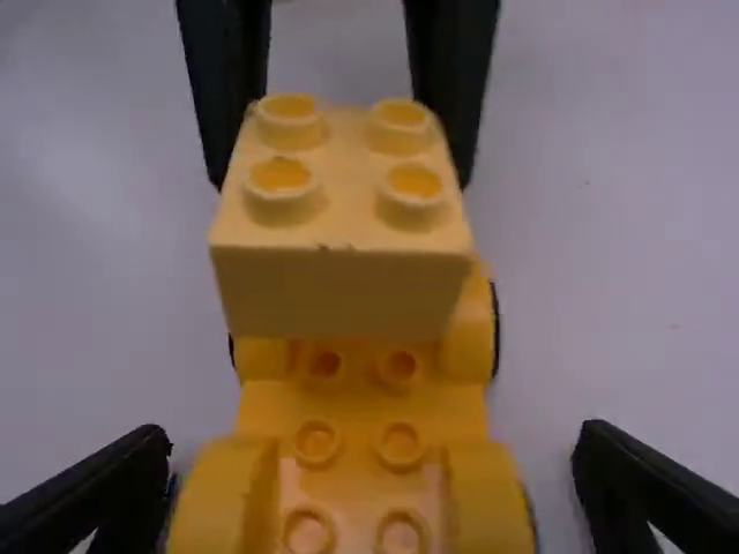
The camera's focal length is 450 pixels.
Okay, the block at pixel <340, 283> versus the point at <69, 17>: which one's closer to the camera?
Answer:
The block at pixel <340, 283>
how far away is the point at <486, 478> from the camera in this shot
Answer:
6.6 centimetres
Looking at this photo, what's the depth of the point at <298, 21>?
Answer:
28.2 centimetres
